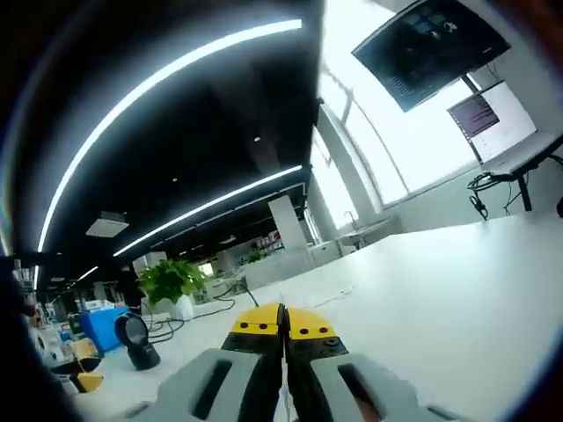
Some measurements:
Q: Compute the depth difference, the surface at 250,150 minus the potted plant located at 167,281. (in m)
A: 2.32
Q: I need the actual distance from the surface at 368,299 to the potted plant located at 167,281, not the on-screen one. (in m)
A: 0.81
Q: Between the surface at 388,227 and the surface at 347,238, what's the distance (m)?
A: 0.56
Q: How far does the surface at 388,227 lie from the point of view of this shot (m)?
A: 1.63
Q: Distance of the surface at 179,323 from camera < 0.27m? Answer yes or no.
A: no
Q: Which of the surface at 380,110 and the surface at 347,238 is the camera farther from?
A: surface at 347,238
